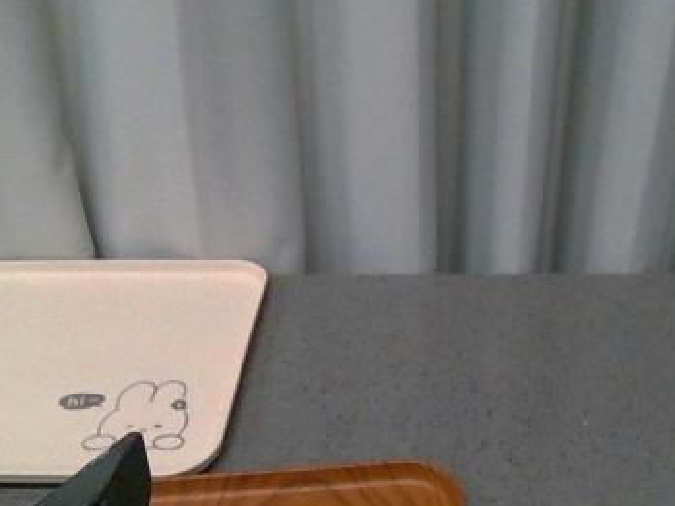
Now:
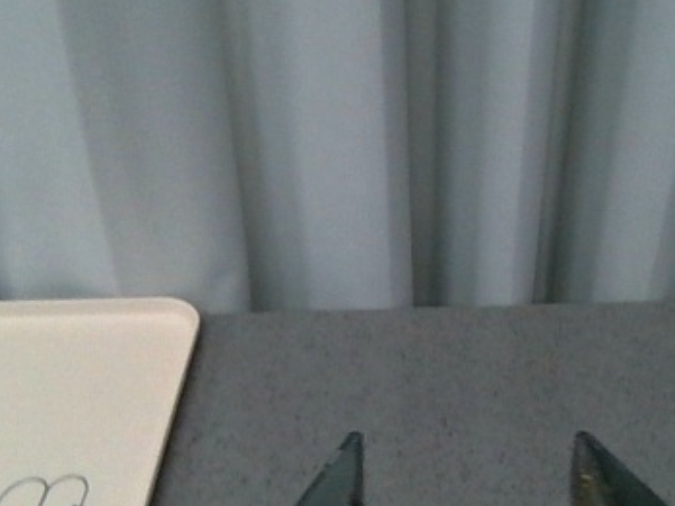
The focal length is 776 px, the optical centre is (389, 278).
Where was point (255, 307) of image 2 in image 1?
[309, 270]
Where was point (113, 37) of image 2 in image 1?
[214, 52]
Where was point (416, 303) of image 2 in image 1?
[439, 270]
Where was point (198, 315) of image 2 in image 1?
[266, 273]
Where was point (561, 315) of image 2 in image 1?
[556, 282]
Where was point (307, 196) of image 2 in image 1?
[355, 180]
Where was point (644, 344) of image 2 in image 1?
[623, 304]
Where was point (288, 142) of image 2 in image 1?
[341, 136]
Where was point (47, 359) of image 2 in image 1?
[147, 303]
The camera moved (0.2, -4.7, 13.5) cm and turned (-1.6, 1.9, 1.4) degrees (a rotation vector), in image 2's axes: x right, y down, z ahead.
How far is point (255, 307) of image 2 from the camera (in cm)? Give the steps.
Same point in image 1: (309, 270)
Lens distortion: small
With the camera's turn undone = (309, 270) rotated by (1.6, -1.9, -1.4) degrees = (282, 251)
Shift in y = 251 - 307 = -56 px
Pixels from centre = 251 - 278 = -27 px
Depth = (focal length * move down - pixels from centre * move ahead) / shift = (776 * (-4.7) - (-27) * 13.5) / (-56) = (-3647.2 - (-364.5)) / (-56) = -3282.7 / (-56) = 58.6 cm
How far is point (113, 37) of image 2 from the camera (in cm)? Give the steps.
Same point in image 1: (214, 52)
Lens distortion: small
With the camera's turn undone = (214, 52) rotated by (1.6, -1.9, -1.4) degrees = (179, 31)
Shift in x = 179 - 113 = 66 px
Pixels from centre = 179 - 389 = -210 px
Depth = (focal length * move right - pixels from centre * move ahead) / shift = (776 * 0.2 - (-210) * 13.5) / 66 = (155.2 - (-2835)) / 66 = 2990.2 / 66 = 45.3 cm
